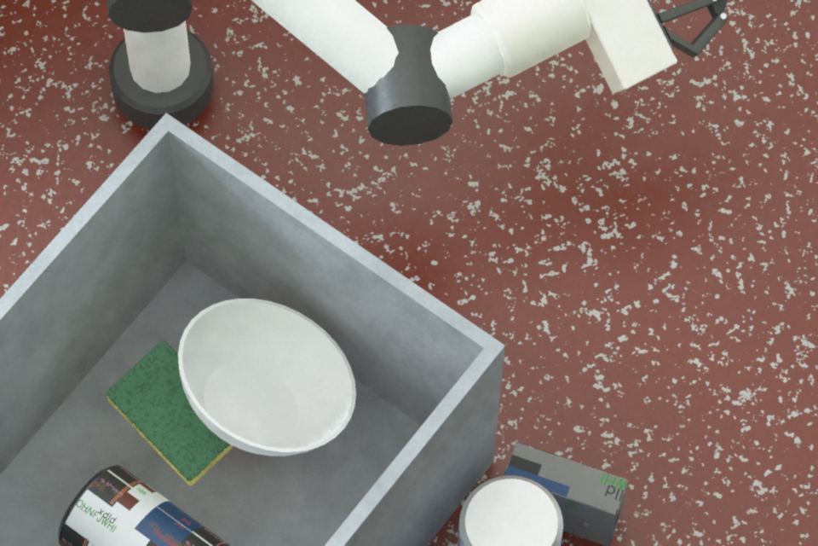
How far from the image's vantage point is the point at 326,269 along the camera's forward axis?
2115mm

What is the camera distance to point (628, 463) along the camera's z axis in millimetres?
2237

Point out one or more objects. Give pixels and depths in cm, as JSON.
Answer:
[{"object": "box", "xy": [574, 491], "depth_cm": 215.3}, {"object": "bowl", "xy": [265, 377], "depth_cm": 217.3}]

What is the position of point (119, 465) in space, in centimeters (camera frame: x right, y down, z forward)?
(-21.3, 14.2, 217.5)

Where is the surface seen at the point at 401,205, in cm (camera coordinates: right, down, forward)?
(-0.6, -5.3, 232.7)

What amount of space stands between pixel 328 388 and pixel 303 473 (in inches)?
3.72

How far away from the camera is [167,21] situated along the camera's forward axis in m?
2.208

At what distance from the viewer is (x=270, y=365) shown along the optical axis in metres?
2.178

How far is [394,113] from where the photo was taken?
7.004 ft

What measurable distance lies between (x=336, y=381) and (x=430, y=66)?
24.0 cm

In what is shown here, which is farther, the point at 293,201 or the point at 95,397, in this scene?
the point at 95,397

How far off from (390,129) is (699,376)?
1.049 ft

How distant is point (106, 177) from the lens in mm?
2334

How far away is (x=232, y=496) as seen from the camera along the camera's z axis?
2219 mm

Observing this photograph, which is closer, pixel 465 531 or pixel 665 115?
pixel 465 531

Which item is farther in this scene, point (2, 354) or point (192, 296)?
point (192, 296)

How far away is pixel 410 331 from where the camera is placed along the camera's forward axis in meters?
2.103

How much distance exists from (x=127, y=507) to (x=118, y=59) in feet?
1.298
